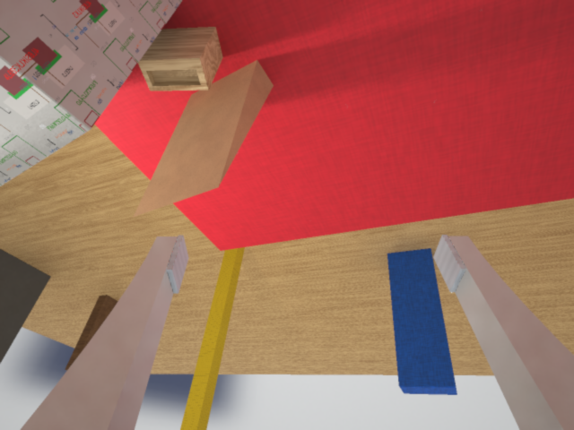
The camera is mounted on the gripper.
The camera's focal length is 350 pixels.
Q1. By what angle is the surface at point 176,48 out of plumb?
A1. 0°

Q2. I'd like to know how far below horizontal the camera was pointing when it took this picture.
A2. 38°

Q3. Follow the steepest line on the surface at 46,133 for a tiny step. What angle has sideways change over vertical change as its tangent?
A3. 90°

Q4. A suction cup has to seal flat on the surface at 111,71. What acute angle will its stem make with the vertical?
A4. 90°

